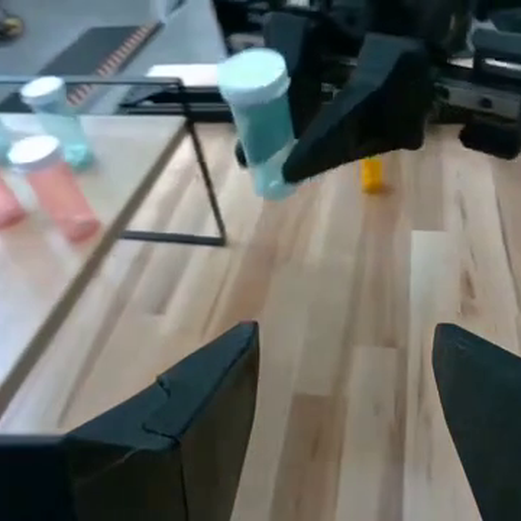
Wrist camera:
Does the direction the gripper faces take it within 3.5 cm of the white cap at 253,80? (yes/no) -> No.
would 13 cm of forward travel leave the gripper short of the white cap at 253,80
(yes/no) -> No.
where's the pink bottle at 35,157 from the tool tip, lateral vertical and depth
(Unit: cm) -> left: 16.1, up: 2.4, forward: 16.0
